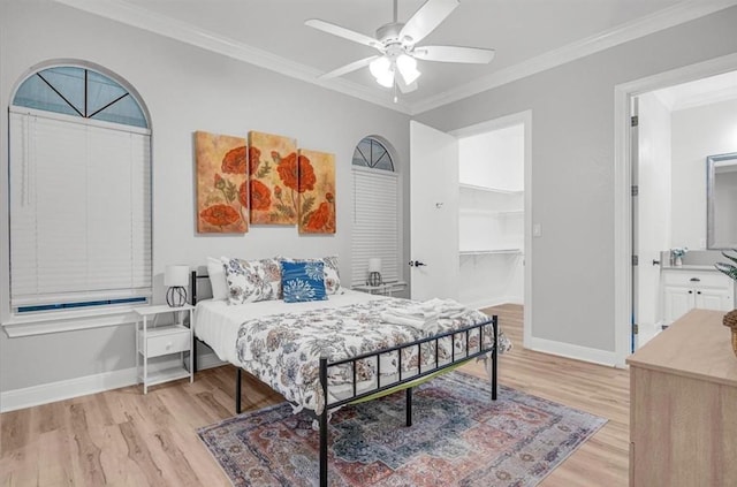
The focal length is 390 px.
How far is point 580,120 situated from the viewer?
3.73 metres

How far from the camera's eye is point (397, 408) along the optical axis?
270 centimetres

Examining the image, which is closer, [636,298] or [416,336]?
[416,336]

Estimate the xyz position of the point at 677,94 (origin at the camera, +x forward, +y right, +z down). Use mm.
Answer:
(4656, 3700, -1778)

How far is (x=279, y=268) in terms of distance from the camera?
3.60 metres

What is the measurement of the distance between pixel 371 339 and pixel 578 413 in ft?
5.17

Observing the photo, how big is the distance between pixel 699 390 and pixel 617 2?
3.14m

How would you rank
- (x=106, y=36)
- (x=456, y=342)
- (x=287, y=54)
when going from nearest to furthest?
(x=456, y=342), (x=106, y=36), (x=287, y=54)

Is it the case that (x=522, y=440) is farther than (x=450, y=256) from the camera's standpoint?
No

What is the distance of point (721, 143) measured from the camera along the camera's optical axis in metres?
4.62

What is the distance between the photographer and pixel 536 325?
4066 mm

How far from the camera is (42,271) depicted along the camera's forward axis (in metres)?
2.84

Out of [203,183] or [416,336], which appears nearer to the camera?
[416,336]

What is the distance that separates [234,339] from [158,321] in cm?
112

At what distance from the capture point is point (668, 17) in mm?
3150

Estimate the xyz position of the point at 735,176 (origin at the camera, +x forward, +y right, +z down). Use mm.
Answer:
(4555, 4293, -782)

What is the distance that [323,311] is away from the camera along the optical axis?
9.56ft

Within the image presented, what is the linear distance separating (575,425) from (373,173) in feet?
11.6

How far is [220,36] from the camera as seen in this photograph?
11.7 ft

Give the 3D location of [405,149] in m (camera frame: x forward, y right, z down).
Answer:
(5.37, 0.52, -1.30)

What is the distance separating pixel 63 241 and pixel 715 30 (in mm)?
5209

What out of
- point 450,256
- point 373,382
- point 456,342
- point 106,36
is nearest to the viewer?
point 373,382

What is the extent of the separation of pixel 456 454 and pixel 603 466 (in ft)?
2.43
